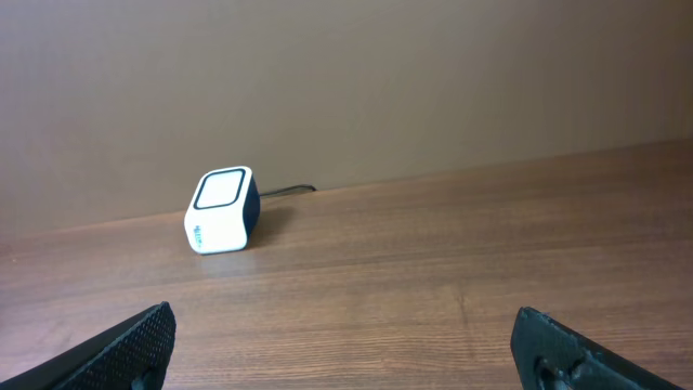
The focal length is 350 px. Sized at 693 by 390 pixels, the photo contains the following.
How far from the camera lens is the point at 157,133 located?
2.009 ft

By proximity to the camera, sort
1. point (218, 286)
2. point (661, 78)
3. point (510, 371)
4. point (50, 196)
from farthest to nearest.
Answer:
point (50, 196), point (661, 78), point (218, 286), point (510, 371)

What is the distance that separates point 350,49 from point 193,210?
0.33m

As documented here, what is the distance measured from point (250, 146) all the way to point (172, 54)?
0.18 m

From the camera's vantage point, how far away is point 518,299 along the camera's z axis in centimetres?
32.7

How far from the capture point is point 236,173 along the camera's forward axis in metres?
0.55

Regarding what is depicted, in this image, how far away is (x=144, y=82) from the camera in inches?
22.56

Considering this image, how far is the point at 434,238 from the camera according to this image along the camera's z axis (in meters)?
0.44

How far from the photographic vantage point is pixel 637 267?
0.33 m

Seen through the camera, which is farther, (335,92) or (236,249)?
(335,92)

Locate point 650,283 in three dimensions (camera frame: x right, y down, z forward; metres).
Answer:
(0.276, 0.081, 0.313)

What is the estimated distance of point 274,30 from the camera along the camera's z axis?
52.6 cm

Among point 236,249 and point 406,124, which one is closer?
point 236,249

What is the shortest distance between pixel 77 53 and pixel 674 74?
92.1 cm

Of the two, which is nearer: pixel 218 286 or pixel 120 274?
pixel 218 286

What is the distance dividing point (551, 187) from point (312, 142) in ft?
1.23

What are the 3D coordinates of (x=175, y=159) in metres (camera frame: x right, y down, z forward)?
(-0.302, -0.061, 0.632)

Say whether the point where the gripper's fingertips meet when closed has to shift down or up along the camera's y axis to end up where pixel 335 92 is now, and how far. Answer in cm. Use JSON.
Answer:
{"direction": "up", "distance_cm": 19.6}

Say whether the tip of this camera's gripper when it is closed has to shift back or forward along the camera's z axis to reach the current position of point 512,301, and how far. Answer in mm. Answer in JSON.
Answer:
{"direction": "forward", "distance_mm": 230}

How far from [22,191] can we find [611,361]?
0.92 metres

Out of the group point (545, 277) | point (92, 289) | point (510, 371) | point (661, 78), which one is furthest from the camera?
point (661, 78)

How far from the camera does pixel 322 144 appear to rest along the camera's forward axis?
60.4 centimetres

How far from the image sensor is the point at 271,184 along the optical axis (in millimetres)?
644

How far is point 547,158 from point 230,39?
0.54 metres

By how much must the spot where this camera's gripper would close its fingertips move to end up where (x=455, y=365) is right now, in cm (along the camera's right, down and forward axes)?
(8.9, 10.2, 18.3)

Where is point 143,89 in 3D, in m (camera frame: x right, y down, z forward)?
(-0.331, -0.173, 0.578)

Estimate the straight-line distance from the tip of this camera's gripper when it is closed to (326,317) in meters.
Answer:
0.27
